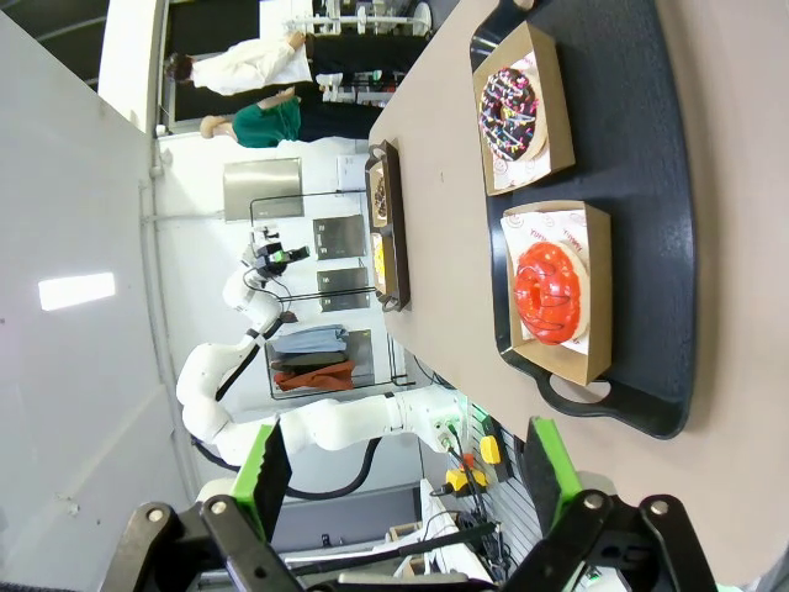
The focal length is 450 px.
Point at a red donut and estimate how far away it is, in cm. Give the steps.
Pixel: (551, 280)
Opposite edges: (551, 243), (551, 344)
Size in pixels = 344 − 243 = 101 px
Actual size ≈ 8.6 cm
Distance = focal length × actual size ÷ size in pixels = 450 × 8.6 ÷ 101 = 38.3 cm
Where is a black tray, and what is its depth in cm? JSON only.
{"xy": [629, 173], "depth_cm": 29.1}
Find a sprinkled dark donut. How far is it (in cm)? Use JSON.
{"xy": [508, 101], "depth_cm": 37.3}
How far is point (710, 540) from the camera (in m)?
0.23
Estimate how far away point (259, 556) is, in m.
0.08
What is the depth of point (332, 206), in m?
4.40
